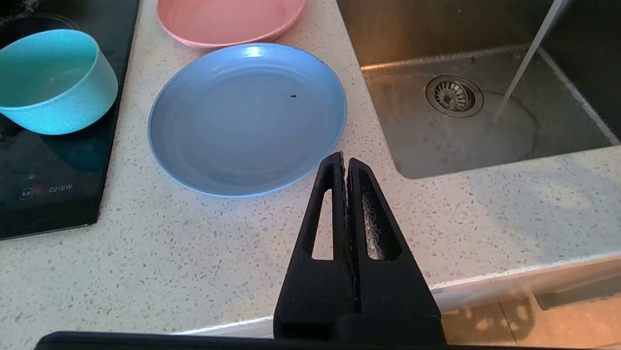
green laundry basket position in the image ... no green laundry basket in view
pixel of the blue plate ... column 247, row 116
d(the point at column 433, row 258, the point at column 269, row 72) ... 10.4 inches
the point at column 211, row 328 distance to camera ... 9.8 inches
